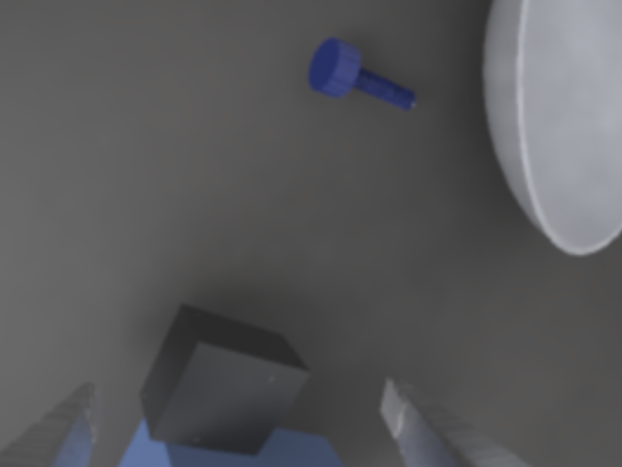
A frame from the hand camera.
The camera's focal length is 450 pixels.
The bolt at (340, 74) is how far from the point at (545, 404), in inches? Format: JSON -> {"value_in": 13.2}
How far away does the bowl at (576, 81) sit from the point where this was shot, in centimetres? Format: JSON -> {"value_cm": 21.1}
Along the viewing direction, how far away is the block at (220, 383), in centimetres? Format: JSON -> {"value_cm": 14.0}
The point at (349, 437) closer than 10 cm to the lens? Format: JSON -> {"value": false}
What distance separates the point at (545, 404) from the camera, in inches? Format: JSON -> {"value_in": 13.1}
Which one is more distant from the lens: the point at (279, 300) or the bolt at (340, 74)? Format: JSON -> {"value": "point at (279, 300)"}
